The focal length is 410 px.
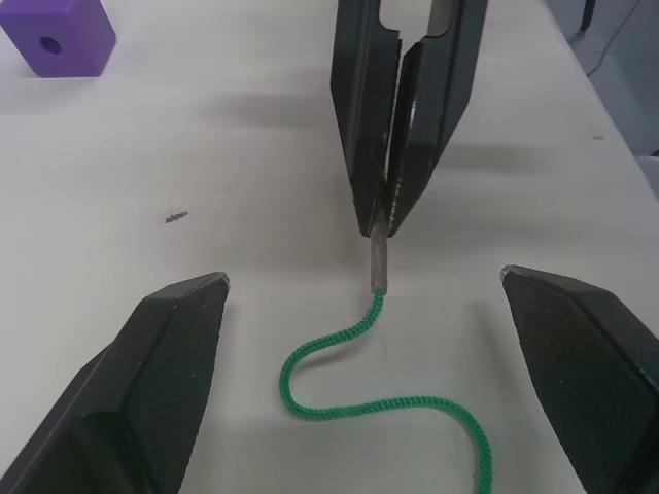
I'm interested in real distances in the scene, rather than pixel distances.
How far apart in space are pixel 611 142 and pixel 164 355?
0.170 m

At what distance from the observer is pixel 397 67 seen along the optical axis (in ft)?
0.306

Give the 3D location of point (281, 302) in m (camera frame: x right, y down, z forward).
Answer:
(-0.013, 0.016, 0.115)

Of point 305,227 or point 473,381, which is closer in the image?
point 473,381

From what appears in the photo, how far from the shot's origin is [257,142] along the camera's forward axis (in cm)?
15.1

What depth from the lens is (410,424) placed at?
0.324 ft

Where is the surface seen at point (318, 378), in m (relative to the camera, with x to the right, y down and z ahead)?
(-0.003, 0.035, 0.104)

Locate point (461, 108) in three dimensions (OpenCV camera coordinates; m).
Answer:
(0.032, -0.033, 0.097)

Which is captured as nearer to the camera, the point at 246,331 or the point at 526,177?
the point at 246,331

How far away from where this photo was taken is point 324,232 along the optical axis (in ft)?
0.419

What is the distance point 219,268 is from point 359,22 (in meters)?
0.076

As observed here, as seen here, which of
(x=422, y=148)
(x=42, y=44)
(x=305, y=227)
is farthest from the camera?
(x=42, y=44)

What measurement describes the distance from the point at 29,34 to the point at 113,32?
0.121 feet

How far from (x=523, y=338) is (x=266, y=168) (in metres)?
0.098

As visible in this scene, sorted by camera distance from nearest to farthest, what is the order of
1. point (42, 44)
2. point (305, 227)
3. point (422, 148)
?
point (422, 148) → point (305, 227) → point (42, 44)

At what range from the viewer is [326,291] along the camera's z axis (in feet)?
0.381

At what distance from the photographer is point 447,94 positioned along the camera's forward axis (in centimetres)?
9.4

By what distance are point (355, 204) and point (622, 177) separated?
107mm

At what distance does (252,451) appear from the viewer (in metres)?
0.095

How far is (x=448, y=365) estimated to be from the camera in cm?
10.6

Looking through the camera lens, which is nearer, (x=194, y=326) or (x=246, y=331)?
(x=194, y=326)

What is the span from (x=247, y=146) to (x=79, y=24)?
8.7 centimetres

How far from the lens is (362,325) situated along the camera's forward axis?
11.1 centimetres
